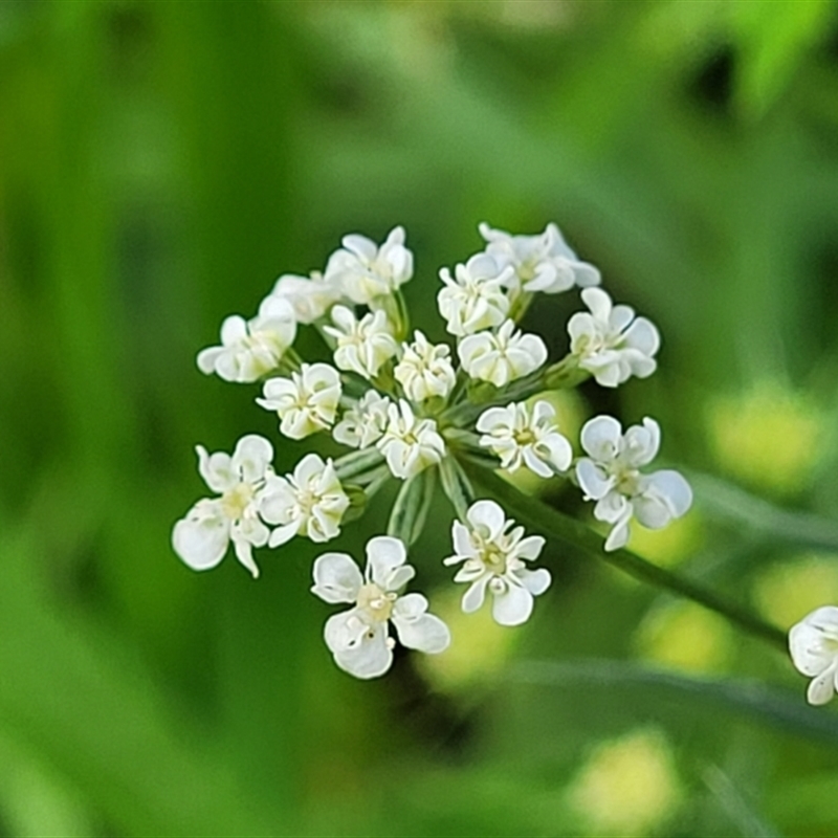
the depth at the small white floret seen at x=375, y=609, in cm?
6.1 cm.

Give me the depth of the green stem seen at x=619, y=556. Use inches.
2.5 in.

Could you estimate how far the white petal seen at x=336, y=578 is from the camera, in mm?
61 mm.

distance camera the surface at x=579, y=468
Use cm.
6.3 cm.

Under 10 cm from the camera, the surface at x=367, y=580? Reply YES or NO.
YES.

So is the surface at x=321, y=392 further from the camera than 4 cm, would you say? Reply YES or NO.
YES.

